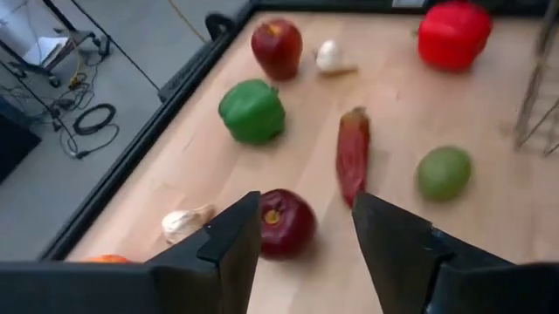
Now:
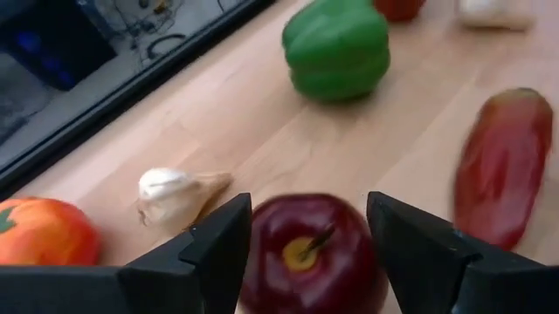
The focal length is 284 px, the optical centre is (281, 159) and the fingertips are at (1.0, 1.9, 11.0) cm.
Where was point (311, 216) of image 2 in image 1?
[271, 200]
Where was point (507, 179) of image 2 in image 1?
[354, 157]
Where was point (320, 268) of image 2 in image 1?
[282, 221]
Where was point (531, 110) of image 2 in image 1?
[358, 120]
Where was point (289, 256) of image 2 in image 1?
[268, 220]
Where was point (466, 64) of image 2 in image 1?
[330, 97]
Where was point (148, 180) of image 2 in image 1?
[169, 221]
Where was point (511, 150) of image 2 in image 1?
[353, 142]
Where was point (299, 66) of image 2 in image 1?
[234, 128]
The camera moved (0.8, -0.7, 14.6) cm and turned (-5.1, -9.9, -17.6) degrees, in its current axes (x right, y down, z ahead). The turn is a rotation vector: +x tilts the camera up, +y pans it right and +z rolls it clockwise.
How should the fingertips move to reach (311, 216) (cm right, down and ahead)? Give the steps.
Match in image 1: (271, 200)
Lens distortion: small
Corrected for the turn = (271, 200) rotated by (5.1, 9.9, 17.6) degrees = (311, 178)
Disparity in y = 178 - 216 = -38 px
Pixels from centre = 178 - 159 = 19 px
Depth = (focal length * move down - pixels from centre * move ahead) / disparity = (284 * (-0.7) - 19 * 14.6) / (-38) = (-198.8 - 277.4) / (-38) = -476.2 / (-38) = 12.5 cm
Right of the camera = (x - centre x) * depth / focal length = (311 - 281) * 12.5 / 284 = 1.3 cm
Down from the camera = (y - centre y) * depth / focal length = (216 - 159) * 12.5 / 284 = 2.5 cm
From the fingertips = (right, down, depth) - fingertips = (1.3, 2.5, 12.5) - (1.0, 1.9, 11.0) = (0.3, 0.6, 1.5) cm
Would closing now pinch that exact spot? maybe
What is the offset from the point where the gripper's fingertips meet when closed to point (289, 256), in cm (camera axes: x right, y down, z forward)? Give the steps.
Match in image 1: (268, 220)
Lens distortion: small
Corrected for the turn = (268, 220) rotated by (5.1, 9.9, 17.6) degrees = (302, 195)
Disparity in y = 195 - 256 = -61 px
Pixels from centre = 195 - 159 = 36 px
Depth = (focal length * move down - pixels from centre * move ahead) / disparity = (284 * (-0.7) - 36 * 14.6) / (-61) = (-198.8 - 525.6) / (-61) = -724.4 / (-61) = 11.9 cm
Right of the camera = (x - centre x) * depth / focal length = (289 - 281) * 11.9 / 284 = 0.3 cm
Down from the camera = (y - centre y) * depth / focal length = (256 - 159) * 11.9 / 284 = 4.1 cm
From the fingertips = (right, down, depth) - fingertips = (0.3, 4.1, 11.9) - (1.0, 1.9, 11.0) = (-0.7, 2.2, 0.9) cm
Would closing now pinch that exact spot? no
